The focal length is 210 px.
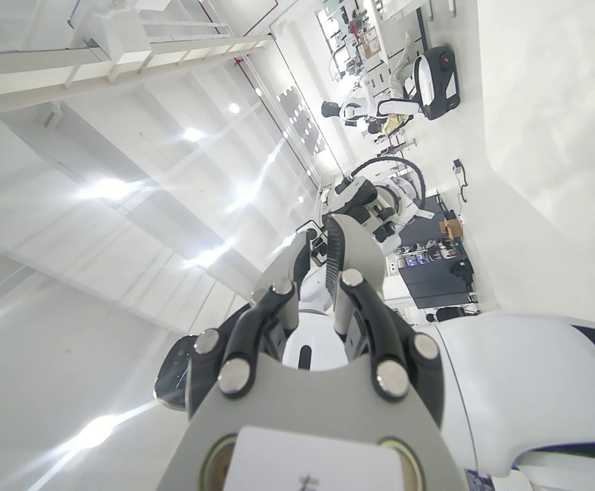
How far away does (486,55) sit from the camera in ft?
1.247

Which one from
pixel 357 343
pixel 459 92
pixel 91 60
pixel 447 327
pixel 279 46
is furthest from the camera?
pixel 279 46

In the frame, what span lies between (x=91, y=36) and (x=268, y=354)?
20.769 feet

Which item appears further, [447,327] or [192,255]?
[192,255]

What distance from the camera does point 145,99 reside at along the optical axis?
437.1cm

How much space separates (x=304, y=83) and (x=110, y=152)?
5.980 metres

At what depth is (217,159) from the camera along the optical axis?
543.0 cm

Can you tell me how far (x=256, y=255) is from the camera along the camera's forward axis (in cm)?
577.8

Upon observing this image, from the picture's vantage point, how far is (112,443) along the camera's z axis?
2744 mm

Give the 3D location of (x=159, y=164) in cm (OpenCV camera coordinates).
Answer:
(-325.5, -135.3, 430.9)

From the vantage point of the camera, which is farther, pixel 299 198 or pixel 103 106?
pixel 299 198

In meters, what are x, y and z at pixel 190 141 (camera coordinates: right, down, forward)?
(-3.001, -2.115, 4.955)

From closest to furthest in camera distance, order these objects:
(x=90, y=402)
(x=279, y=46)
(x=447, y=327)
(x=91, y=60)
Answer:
(x=447, y=327)
(x=90, y=402)
(x=91, y=60)
(x=279, y=46)

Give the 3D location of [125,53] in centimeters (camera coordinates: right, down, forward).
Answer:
(-335.6, -312.1, 365.2)

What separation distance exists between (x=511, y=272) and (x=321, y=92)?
7.270 m

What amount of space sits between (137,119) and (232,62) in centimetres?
438.0

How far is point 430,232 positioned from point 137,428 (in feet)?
19.321

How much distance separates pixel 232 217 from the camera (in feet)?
17.679

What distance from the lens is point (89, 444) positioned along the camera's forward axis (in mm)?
2463

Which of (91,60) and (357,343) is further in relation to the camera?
(91,60)

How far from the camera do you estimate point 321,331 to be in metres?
0.472

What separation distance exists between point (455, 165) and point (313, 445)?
158.28 inches

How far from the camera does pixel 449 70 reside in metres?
2.198
